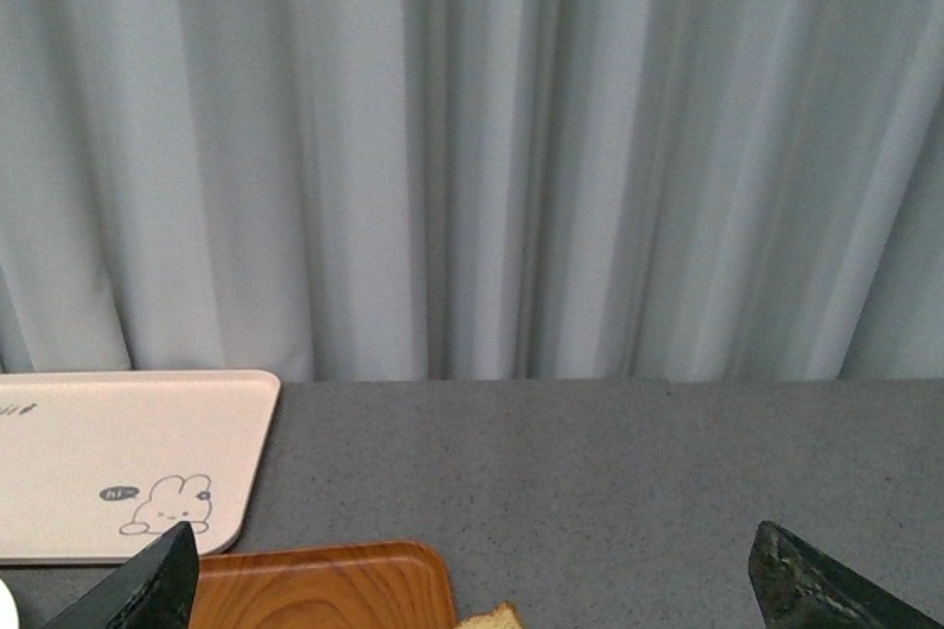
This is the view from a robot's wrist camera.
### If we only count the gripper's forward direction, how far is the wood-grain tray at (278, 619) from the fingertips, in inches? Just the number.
9.1

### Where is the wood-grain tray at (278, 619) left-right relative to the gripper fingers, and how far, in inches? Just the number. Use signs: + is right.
-3.6

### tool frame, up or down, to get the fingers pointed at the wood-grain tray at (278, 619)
down

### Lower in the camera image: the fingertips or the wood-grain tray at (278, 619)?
the wood-grain tray at (278, 619)

